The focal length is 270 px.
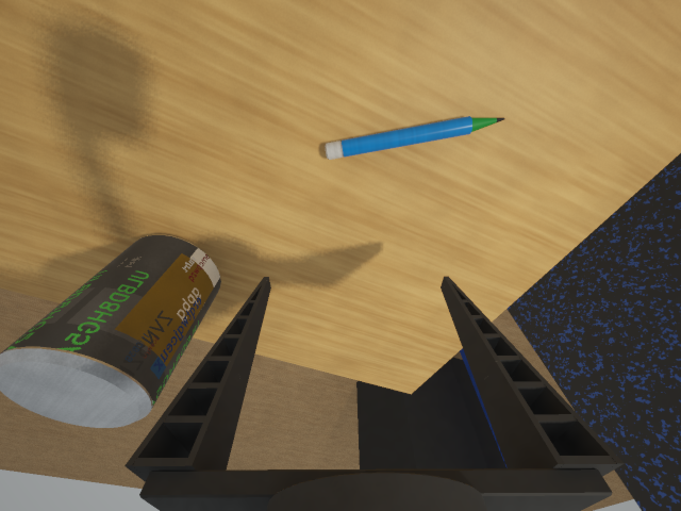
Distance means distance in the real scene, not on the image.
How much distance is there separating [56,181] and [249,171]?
136 mm

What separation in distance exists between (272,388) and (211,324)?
1766mm

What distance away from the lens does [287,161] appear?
0.18m

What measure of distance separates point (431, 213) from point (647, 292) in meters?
0.49

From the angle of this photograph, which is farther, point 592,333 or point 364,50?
point 592,333

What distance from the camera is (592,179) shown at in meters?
0.18

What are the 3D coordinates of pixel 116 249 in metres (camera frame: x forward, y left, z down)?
(0.220, 0.183, -0.005)

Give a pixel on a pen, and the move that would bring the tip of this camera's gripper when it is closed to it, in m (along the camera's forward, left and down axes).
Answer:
[408, 136], offset (-0.001, -0.030, -0.086)

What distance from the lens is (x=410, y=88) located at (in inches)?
6.03

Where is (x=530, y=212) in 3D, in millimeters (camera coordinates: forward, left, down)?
(195, -138, -31)

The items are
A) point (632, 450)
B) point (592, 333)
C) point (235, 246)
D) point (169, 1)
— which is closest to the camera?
point (169, 1)

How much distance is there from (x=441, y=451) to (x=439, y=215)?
1.27 meters

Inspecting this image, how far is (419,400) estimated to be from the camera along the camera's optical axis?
1244mm

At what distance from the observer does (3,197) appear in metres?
0.20

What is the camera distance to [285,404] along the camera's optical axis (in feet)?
6.30

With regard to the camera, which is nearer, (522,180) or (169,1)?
(169,1)

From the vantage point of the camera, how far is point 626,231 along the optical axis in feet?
1.59

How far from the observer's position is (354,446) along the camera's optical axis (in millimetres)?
2318

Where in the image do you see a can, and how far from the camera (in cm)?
(114, 336), 13.8 cm
